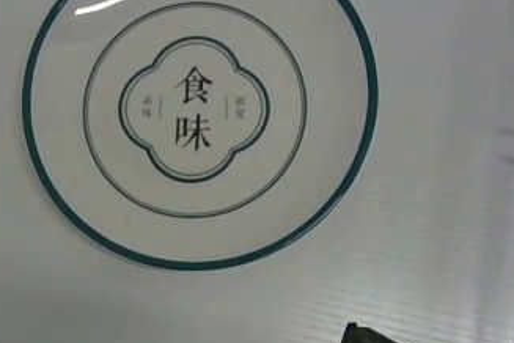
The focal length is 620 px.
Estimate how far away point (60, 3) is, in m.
0.339
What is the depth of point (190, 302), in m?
0.316
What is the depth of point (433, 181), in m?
0.313
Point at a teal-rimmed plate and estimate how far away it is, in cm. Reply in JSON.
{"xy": [200, 79], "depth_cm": 32.9}
